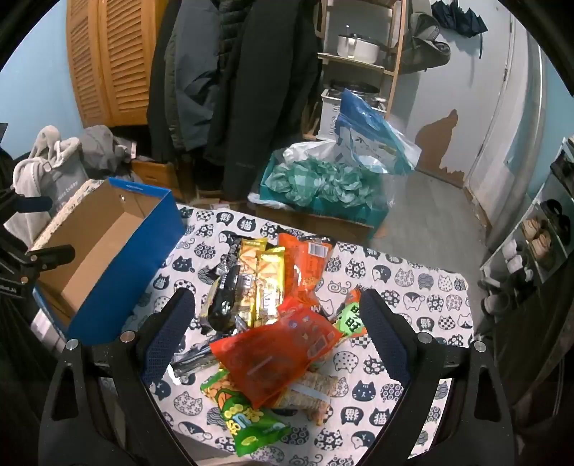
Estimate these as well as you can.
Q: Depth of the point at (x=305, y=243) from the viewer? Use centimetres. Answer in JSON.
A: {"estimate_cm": 33.6}
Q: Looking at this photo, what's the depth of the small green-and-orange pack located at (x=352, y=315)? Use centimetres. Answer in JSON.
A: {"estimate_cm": 29.0}
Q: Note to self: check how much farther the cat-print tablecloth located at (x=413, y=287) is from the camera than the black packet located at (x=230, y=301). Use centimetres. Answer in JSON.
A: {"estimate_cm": 9.9}
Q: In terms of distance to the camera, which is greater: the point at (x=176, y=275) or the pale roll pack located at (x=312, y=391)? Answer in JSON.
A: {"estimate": "point at (x=176, y=275)"}
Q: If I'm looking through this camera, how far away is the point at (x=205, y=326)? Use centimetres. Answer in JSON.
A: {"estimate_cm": 31.2}
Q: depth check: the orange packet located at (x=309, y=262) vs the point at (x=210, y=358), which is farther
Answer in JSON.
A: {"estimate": "orange packet located at (x=309, y=262)"}
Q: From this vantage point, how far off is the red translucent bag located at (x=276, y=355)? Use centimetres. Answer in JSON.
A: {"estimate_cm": 22.6}
